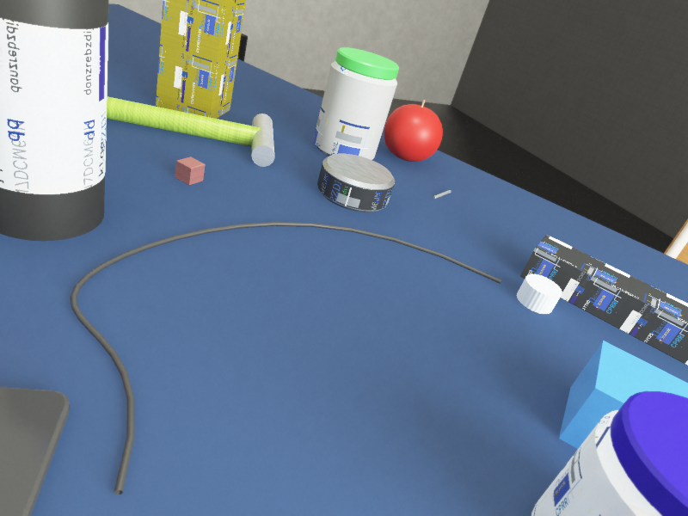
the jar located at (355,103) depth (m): 0.64
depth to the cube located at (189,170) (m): 0.51
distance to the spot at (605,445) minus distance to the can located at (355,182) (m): -0.31
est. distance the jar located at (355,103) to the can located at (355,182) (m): 0.14
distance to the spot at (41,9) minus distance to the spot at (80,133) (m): -0.06
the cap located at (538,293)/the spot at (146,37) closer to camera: cap located at (538,293)
